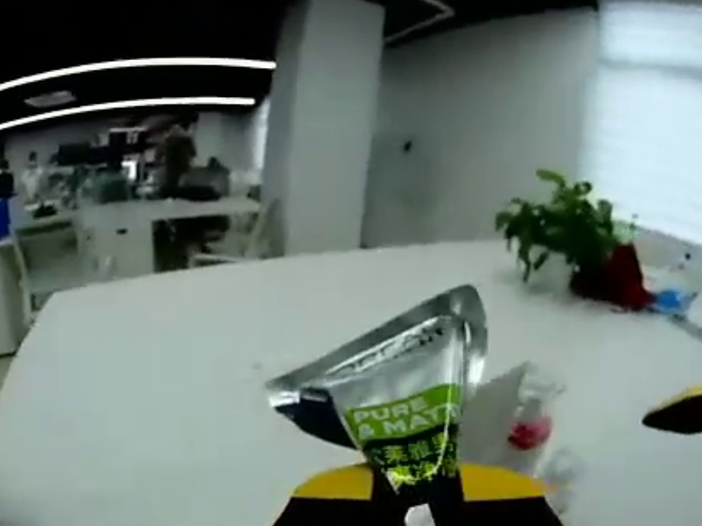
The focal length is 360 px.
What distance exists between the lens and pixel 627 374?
0.493 metres

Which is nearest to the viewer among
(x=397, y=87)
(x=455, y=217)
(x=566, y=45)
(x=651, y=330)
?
(x=651, y=330)

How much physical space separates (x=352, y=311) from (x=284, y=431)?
0.383m

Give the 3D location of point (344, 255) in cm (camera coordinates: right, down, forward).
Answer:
(-2.3, -2.6, 121.8)

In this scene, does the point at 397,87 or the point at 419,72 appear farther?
the point at 397,87

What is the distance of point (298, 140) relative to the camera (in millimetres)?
2748

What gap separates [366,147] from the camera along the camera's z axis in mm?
3064

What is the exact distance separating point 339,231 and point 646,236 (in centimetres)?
241.7

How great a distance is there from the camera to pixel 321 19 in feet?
8.185

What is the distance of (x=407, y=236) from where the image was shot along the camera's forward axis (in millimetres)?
3690

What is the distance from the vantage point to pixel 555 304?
840 mm

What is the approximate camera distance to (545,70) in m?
2.216

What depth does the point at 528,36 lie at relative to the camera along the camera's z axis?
2.278m

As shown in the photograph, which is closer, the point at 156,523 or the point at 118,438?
the point at 156,523

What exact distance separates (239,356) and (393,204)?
3.415 metres

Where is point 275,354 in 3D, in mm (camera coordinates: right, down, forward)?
(-126, 145, 571)

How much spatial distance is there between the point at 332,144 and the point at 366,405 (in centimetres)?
297.9

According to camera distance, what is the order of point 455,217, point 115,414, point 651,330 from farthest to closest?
point 455,217, point 651,330, point 115,414

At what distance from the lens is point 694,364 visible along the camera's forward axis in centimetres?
49.9

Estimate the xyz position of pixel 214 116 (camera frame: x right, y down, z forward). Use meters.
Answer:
(-2.546, -2.639, 5.873)

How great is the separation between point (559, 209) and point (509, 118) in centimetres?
211.0

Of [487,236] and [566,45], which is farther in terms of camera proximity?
[487,236]

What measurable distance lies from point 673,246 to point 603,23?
1.715 metres
